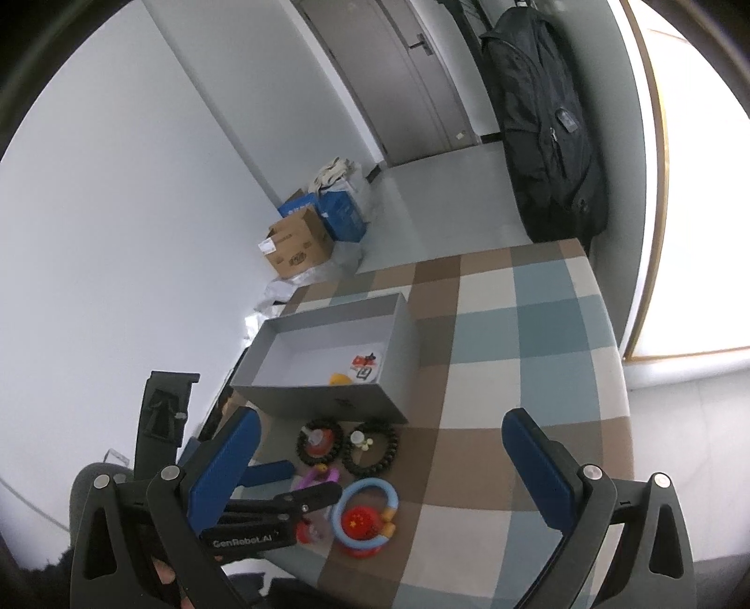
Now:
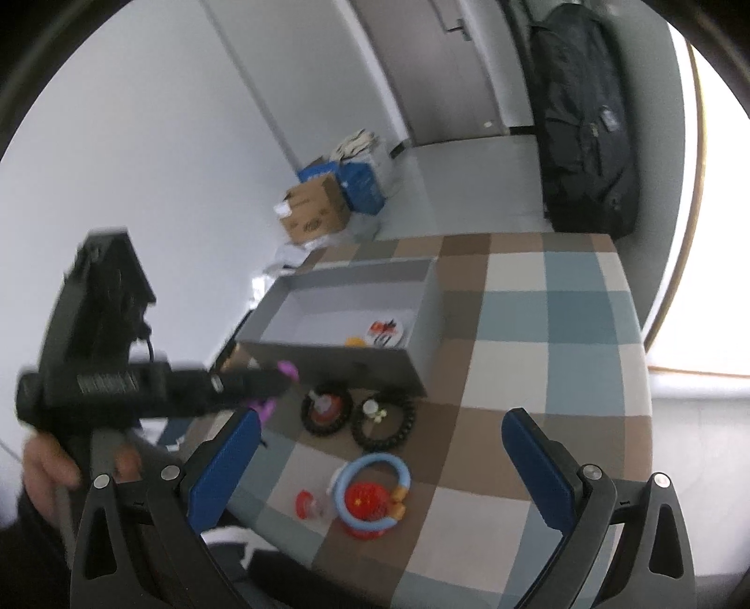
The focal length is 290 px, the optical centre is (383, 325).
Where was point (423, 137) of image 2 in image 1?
[398, 156]
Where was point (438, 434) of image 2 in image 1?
[420, 457]
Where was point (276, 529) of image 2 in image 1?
[284, 555]
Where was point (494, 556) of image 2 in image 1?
[482, 564]
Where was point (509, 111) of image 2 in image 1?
[478, 120]
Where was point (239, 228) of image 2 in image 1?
[227, 268]
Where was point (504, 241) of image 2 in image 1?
[473, 261]
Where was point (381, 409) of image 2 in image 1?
[367, 438]
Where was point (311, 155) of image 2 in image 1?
[290, 188]
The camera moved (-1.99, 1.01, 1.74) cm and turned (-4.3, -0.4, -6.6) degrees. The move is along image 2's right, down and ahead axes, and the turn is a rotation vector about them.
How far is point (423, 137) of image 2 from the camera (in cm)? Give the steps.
Match in image 1: (398, 156)
Lens distortion: too large to triangulate
Depth by eye ≈ 211.9 cm
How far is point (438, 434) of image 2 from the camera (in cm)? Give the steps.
Match in image 1: (420, 457)
Lens distortion: too large to triangulate
Depth by eye ≈ 19.4 cm
